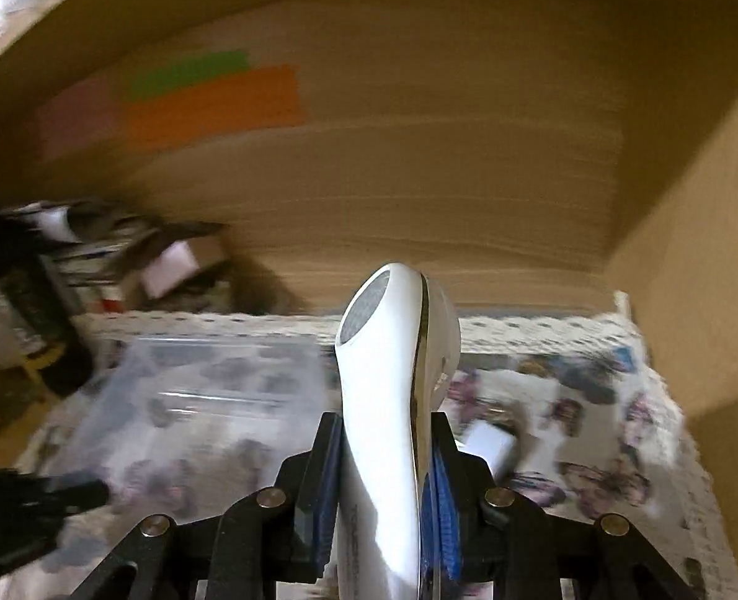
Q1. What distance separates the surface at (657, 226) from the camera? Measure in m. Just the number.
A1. 0.250

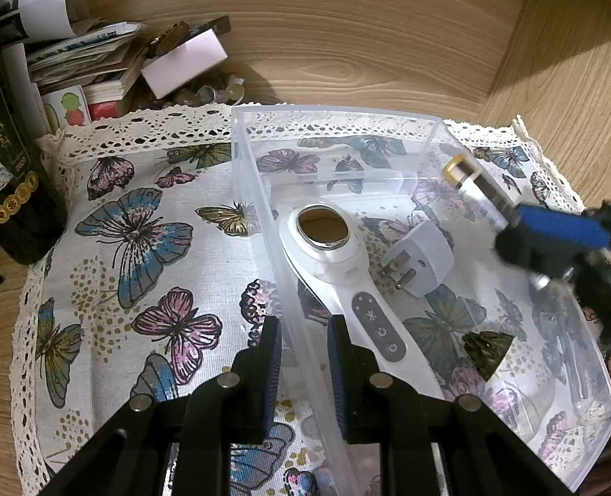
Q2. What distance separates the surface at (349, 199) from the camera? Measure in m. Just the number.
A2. 0.233

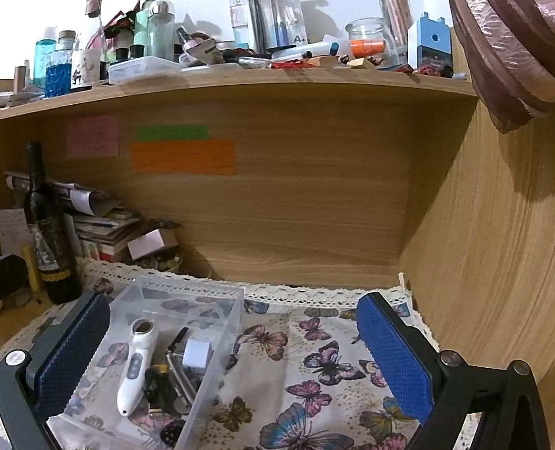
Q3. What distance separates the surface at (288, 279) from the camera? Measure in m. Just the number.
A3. 0.572

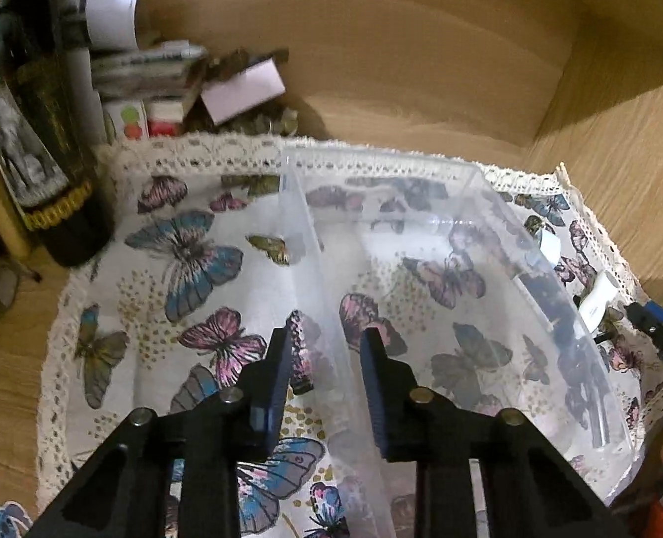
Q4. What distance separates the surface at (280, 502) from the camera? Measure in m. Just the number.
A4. 0.119

